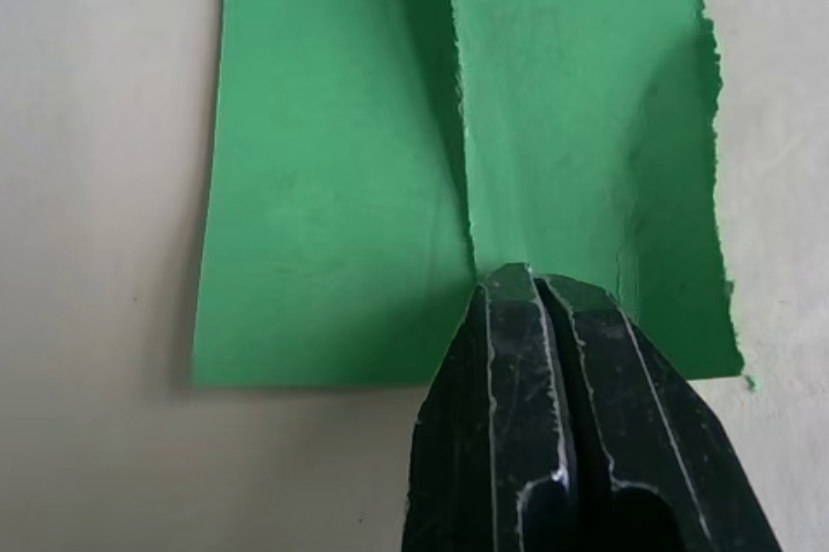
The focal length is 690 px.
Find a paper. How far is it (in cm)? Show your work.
Location: (469, 92)
Opposite edges: (220, 96), (719, 84)
Size in the image = √((719 − 220)² + (96 − 84)²) = 499 px
Actual size ≈ 8.9 cm
Distance = focal length × actual size / size in the image = 690 × 8.9 / 499 = 12.3 cm
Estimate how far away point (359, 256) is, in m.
0.109
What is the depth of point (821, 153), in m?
0.119
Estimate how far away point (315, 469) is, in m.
0.097
